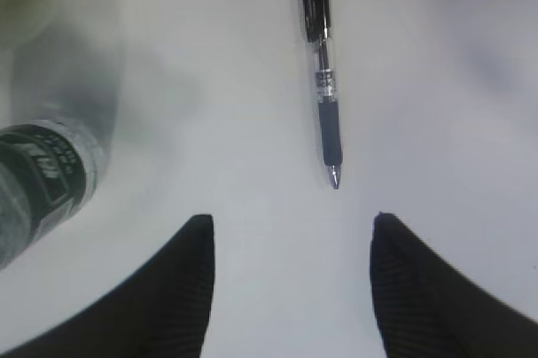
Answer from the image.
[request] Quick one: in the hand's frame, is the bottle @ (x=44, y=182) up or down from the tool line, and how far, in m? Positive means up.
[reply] -0.021
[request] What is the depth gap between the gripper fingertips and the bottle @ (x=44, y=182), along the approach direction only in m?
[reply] 0.078
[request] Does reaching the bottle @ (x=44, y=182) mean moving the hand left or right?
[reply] left
